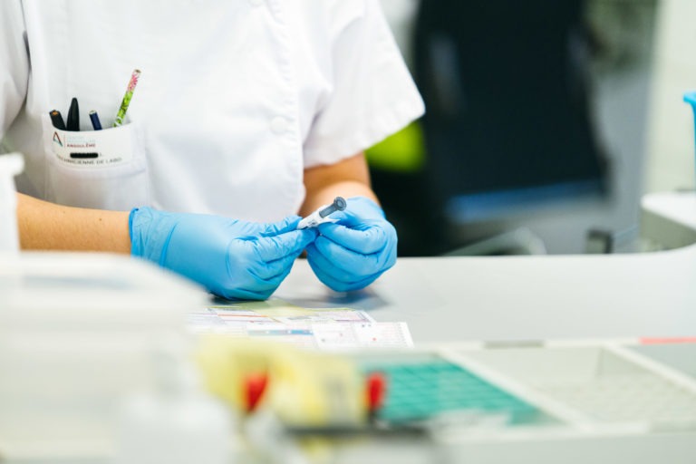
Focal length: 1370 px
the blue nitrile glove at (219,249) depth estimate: 1.3 meters.
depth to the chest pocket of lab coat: 1.4 meters.
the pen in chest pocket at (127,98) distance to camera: 1.4 meters.
